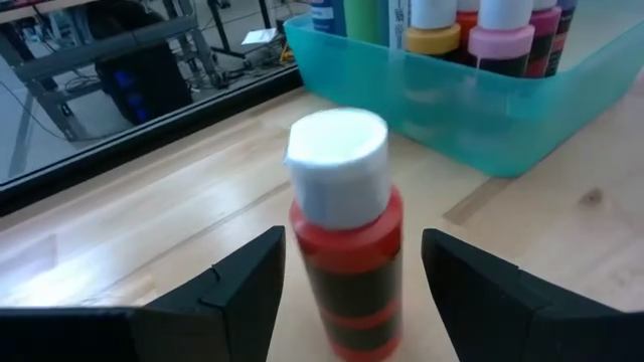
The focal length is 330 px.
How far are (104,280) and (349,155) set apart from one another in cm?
18.4

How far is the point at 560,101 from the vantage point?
0.175m

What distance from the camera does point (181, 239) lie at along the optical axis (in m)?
0.201

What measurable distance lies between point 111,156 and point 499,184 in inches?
11.96

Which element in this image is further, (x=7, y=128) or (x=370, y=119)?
(x=7, y=128)

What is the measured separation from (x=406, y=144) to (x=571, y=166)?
104 mm

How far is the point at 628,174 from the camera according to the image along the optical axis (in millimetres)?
188

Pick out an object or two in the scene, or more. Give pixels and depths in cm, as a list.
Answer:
- bottle (345,262): 8.6 cm

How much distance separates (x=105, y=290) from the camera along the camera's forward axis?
0.587 ft

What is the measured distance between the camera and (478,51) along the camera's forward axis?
0.185 m

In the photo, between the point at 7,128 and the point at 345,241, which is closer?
the point at 345,241

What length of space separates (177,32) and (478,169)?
9.229 feet

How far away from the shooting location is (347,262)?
86 millimetres

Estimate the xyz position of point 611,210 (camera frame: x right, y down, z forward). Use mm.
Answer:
(151, 14, 170)

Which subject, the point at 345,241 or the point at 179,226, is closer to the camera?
the point at 345,241

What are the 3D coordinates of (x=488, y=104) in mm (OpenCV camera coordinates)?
(88, -43, 174)

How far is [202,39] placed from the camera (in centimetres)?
268.8

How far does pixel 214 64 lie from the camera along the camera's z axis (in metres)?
2.900
